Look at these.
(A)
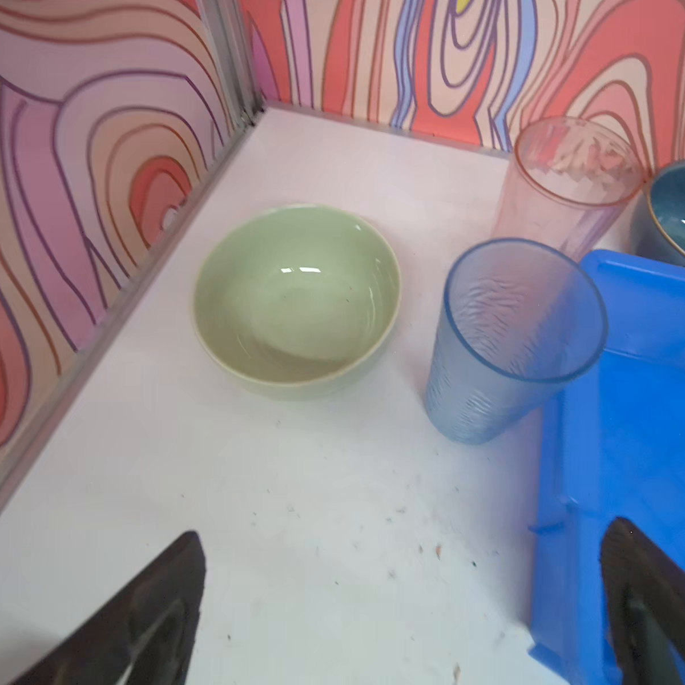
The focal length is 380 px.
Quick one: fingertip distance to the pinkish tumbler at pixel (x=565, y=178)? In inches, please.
11.7 inches
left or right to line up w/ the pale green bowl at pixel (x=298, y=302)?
Left
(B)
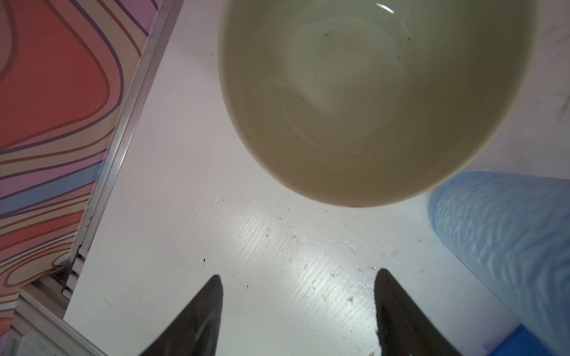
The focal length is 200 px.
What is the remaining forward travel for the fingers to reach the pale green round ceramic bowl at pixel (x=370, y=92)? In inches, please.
4.6 inches
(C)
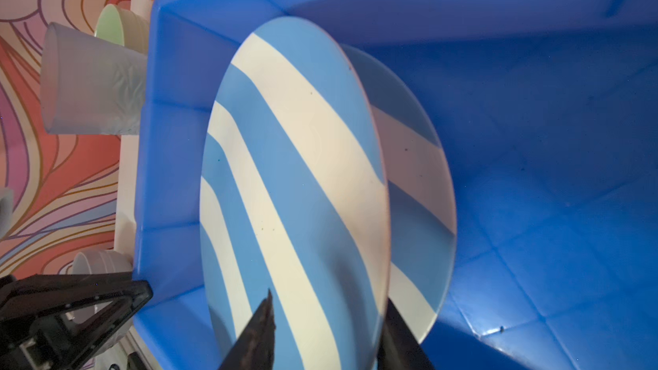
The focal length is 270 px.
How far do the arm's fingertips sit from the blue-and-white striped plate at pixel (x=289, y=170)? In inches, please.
2.5 inches
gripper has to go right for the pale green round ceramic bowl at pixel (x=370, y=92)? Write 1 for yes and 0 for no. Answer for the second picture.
1
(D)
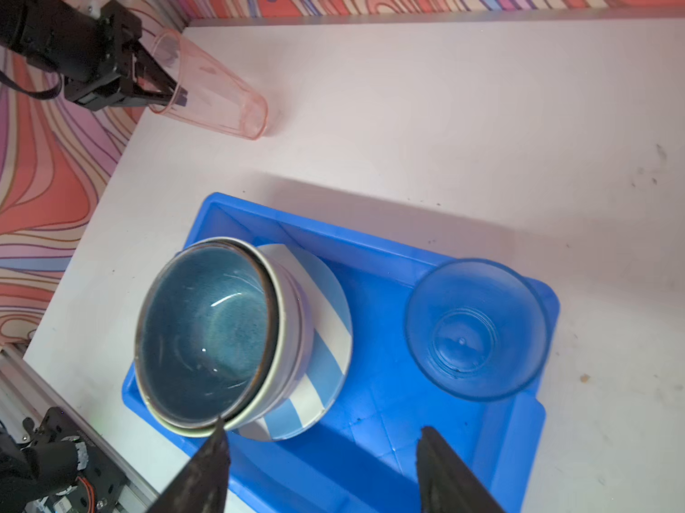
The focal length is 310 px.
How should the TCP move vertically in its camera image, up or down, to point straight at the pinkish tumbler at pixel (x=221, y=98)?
Up
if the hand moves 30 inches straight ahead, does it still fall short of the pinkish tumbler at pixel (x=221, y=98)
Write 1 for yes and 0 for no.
0
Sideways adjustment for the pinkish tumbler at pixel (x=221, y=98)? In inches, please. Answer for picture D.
5.1 inches left
